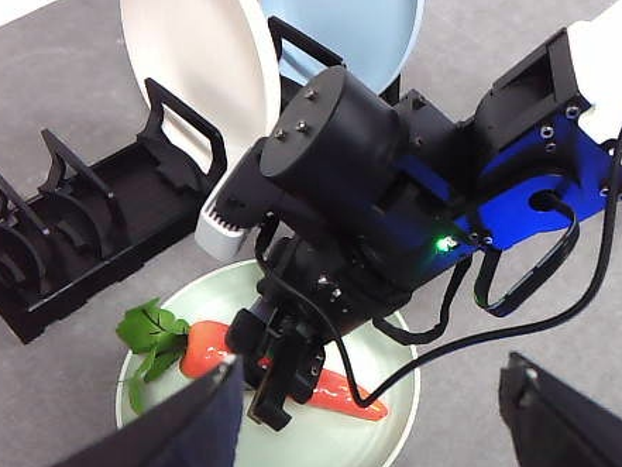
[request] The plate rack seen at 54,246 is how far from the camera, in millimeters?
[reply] It's about 519 millimeters away.
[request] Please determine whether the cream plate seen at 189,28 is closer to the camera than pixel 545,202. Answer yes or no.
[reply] No.
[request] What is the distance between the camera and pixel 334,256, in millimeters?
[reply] The depth is 326 millimeters.
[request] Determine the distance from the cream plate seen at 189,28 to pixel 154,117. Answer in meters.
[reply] Approximately 0.097 meters.
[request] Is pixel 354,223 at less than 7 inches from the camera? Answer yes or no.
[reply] No.
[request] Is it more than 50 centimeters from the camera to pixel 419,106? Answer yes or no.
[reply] No.
